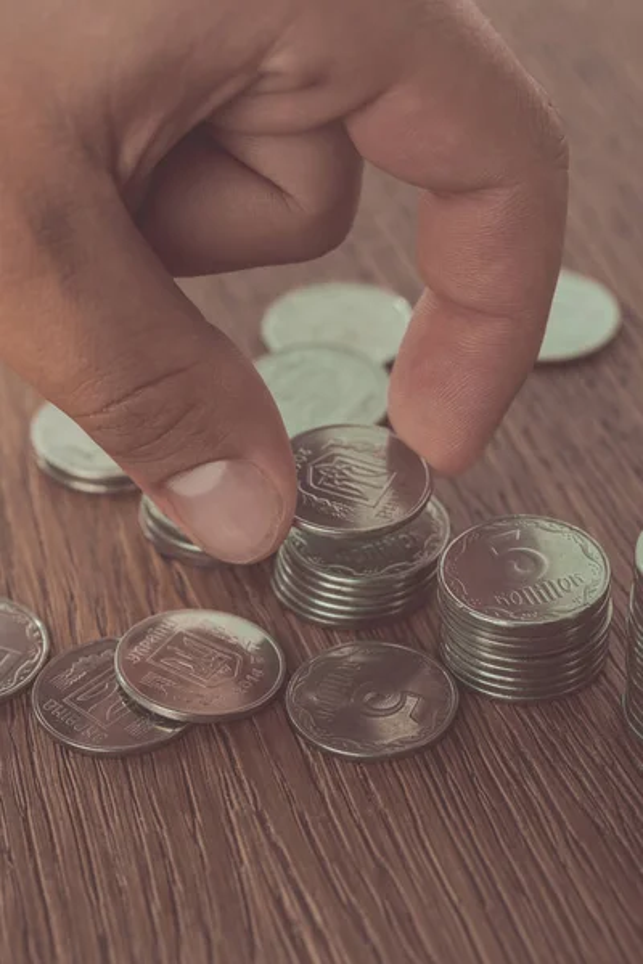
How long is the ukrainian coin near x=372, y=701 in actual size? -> Measured end to end, the ukrainian coin near x=372, y=701 is approximately 2.3 cm.
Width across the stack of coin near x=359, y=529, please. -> The physical width of the stack of coin near x=359, y=529 comes out to 2.2 cm.
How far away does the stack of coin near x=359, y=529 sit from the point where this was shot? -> The distance between the lens and the stack of coin near x=359, y=529 is 32.6 cm.
